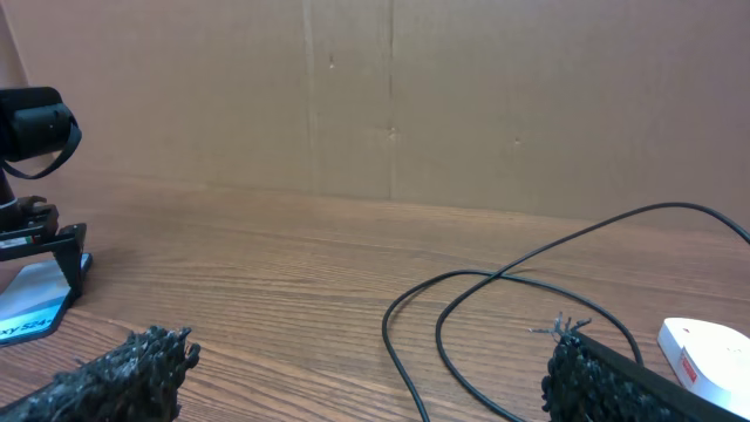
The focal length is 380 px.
remaining gripper advance to the white adapter near x=704, y=347	16.1 centimetres.
side shift to align with the white adapter near x=704, y=347	Right: 26.8 centimetres.
